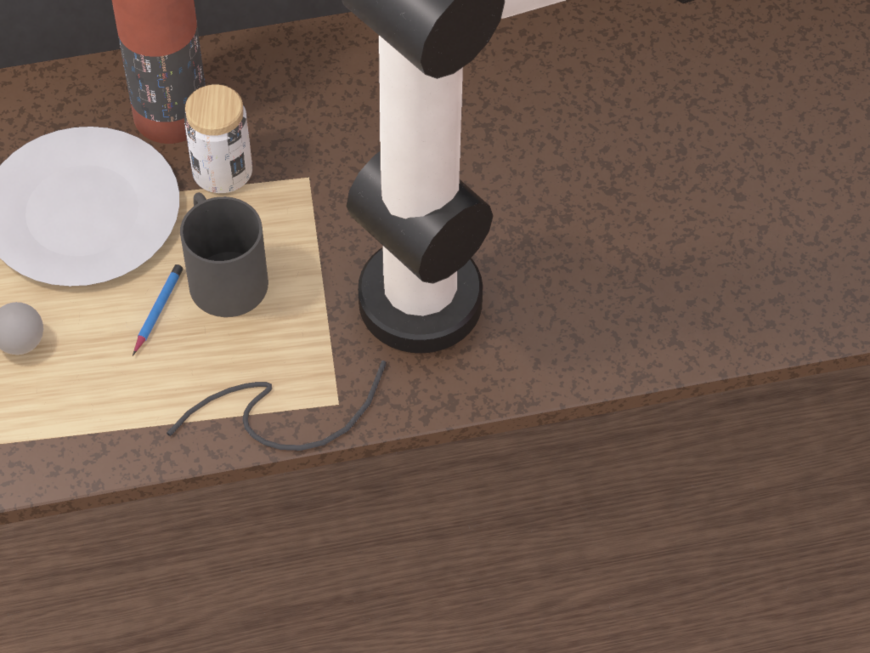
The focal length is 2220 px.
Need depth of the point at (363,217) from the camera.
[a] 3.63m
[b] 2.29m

b

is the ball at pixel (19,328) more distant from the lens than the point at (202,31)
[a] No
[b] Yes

a

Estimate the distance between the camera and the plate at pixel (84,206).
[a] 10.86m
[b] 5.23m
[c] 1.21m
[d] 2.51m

d

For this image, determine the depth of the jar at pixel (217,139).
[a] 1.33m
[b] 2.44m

b

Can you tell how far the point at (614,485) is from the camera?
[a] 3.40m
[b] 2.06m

a

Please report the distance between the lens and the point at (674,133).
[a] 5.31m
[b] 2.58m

b

